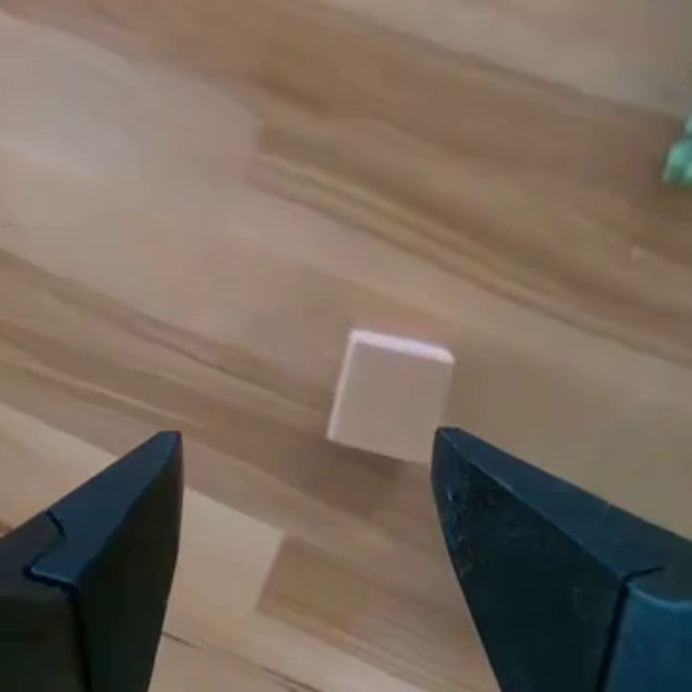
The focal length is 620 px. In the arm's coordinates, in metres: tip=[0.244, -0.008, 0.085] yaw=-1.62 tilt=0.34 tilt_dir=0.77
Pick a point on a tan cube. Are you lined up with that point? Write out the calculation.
Tan cube: pixel (391, 393)
Spot straight below the gripper: (356, 380)
Gap right in the image ~ 0.010 m
Gap up in the image ~ -0.004 m
Image right, in the arm's axes = (cos(yaw), sin(yaw)) = (cos(-1.62), sin(-1.62)) = (-0.049, -0.999)
Image up, in the arm's axes = (-sin(yaw), cos(yaw)) = (0.999, -0.049)
Move = gap right * image right + gap up * image up = 0.010 * (-0.049, -0.999) + (-0.004) * (0.999, -0.049) = (-0.004, -0.010) m
Goal = tip + move = (0.244, -0.008) + (-0.004, -0.010) = (0.240, -0.018) m
Length of the move = sqrt((-0.004)**2 + (-0.010)**2) = 0.011 m
Lined up (within 0.02 m)? 0.011 < 0.02, so yes
